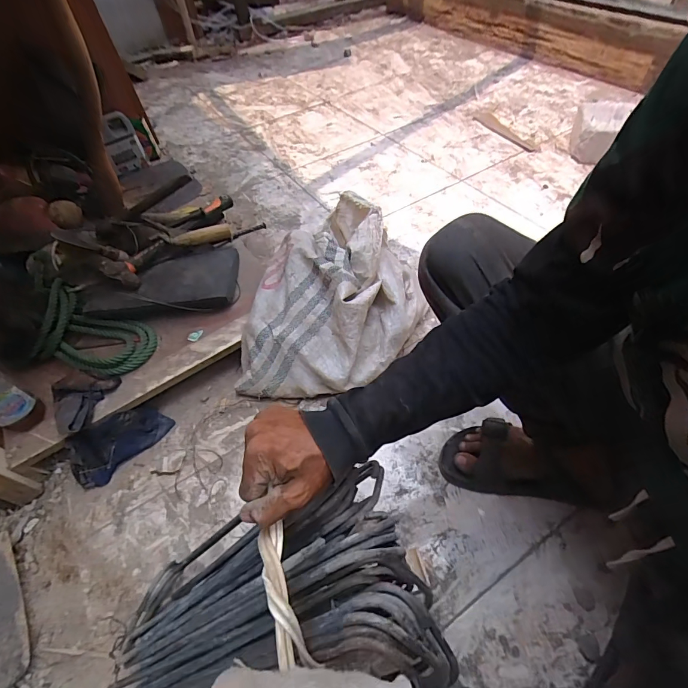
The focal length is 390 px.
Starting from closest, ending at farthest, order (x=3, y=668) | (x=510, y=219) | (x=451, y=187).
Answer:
(x=3, y=668) → (x=510, y=219) → (x=451, y=187)

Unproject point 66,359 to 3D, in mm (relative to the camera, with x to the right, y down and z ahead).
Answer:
(-523, 30, 729)

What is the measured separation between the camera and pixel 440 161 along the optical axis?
3.967 ft

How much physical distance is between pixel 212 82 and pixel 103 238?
1340mm

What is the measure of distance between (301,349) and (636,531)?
0.523 m

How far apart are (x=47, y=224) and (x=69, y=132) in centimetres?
27.1

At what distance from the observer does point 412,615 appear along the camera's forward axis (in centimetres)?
33.1

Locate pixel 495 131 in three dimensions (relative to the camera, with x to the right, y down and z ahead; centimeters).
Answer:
(50.5, -70.6, 128.7)

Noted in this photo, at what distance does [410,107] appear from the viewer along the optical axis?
146.8 cm

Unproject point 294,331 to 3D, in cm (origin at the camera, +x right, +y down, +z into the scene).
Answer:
(-9.0, -2.2, 70.8)

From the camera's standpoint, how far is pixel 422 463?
650 mm

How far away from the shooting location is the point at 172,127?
5.019 ft

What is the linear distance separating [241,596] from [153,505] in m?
0.327

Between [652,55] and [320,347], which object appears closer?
[320,347]

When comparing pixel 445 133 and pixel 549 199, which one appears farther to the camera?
pixel 445 133

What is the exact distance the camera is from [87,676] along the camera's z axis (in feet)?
1.676

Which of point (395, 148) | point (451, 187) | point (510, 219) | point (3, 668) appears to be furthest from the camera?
point (395, 148)

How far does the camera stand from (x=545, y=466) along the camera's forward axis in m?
0.569

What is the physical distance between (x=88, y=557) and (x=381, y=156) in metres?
1.263

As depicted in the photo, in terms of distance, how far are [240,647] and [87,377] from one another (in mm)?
511

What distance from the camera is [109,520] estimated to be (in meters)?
0.635

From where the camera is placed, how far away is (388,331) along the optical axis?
2.373ft

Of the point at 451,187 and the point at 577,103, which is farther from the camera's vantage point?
the point at 577,103
